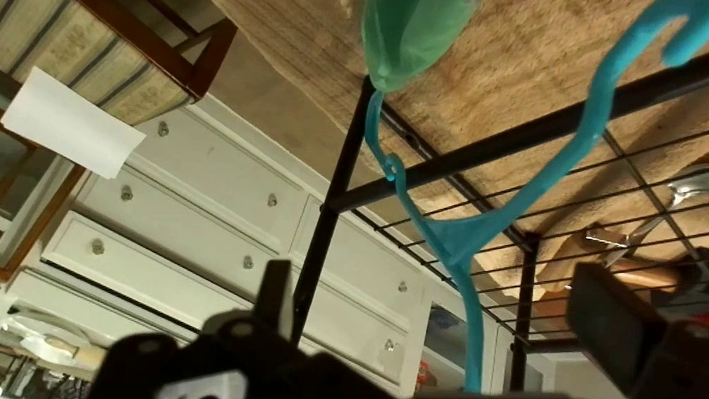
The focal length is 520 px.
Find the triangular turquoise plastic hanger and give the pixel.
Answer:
[464,238]

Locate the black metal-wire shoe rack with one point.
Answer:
[497, 144]

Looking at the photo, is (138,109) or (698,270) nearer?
(698,270)

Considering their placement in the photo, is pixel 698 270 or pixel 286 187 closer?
pixel 698 270

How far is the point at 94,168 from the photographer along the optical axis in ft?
4.380

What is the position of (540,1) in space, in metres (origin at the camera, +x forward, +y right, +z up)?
(0.378, 0.131, 0.140)

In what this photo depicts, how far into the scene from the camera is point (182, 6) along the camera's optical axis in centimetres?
144.8

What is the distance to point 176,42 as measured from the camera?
1458 millimetres

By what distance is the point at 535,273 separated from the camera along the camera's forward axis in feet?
2.095

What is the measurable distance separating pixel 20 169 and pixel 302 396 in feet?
4.807

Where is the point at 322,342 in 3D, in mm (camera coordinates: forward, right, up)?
(1789, -113, -504)

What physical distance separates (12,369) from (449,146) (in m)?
1.992

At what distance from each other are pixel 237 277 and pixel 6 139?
29.49 inches

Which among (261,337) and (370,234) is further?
(370,234)

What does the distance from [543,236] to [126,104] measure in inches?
38.90

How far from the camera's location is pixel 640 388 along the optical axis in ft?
0.297

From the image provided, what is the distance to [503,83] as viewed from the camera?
1.459 ft

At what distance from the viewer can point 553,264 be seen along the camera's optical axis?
0.620 metres

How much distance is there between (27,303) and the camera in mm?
1279
